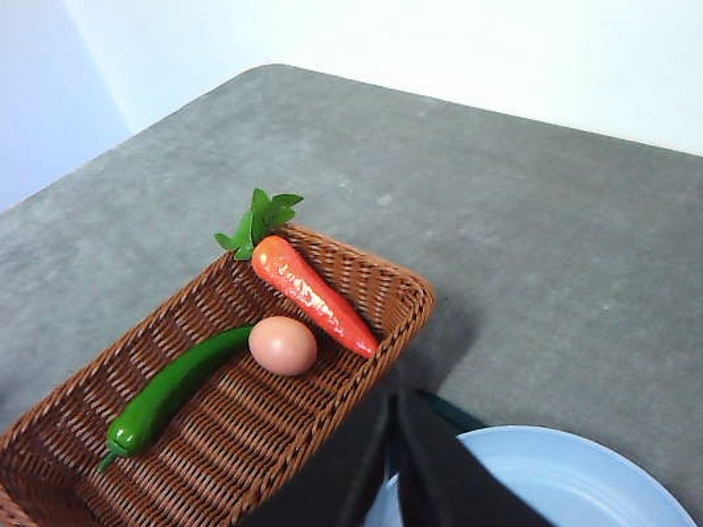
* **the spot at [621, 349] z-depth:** 0.43 metres
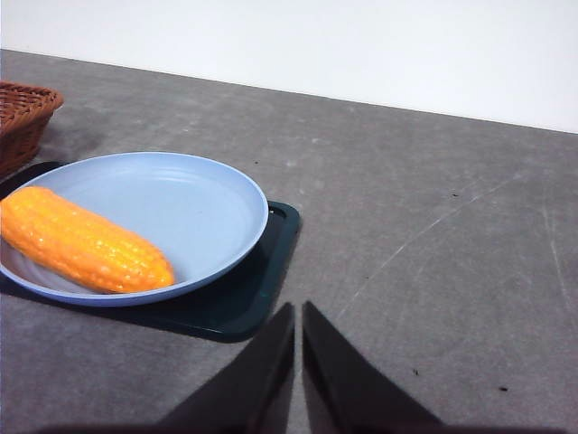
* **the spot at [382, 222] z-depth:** 0.39 metres
